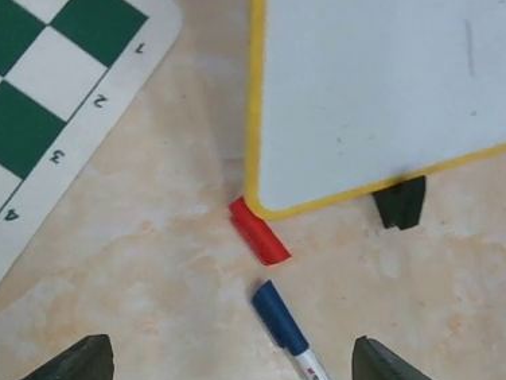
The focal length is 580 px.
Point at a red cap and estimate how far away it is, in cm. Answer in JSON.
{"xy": [267, 247], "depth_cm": 30.8}
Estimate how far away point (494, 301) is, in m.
0.36
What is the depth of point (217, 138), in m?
0.32
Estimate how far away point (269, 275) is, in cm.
31.8
